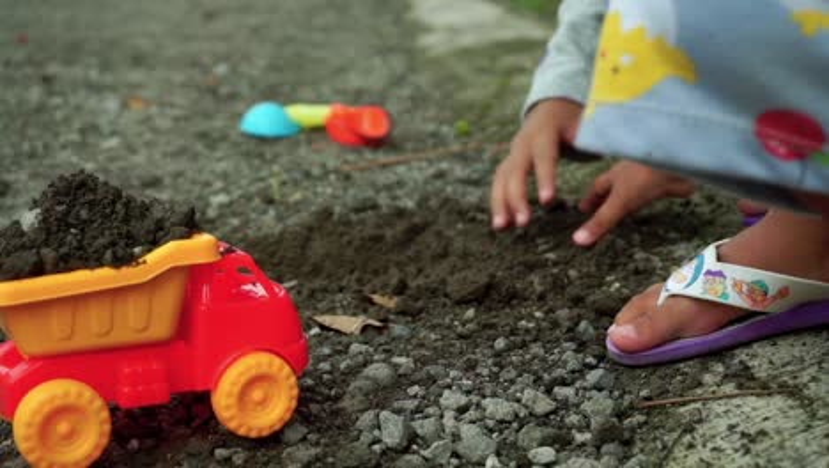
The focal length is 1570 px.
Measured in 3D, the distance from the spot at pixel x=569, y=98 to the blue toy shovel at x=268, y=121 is 429 mm.
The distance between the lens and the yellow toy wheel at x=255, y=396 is 889 mm.
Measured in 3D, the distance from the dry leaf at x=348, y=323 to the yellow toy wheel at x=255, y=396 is 160 mm.
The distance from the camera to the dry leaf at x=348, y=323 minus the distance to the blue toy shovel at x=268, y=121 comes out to -433 mm.
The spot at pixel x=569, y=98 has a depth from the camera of 1123 mm.
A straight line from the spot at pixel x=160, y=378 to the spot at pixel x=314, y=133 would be 625 mm long.
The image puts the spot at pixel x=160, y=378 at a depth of 882 mm.
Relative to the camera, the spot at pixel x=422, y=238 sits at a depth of 1171 mm.
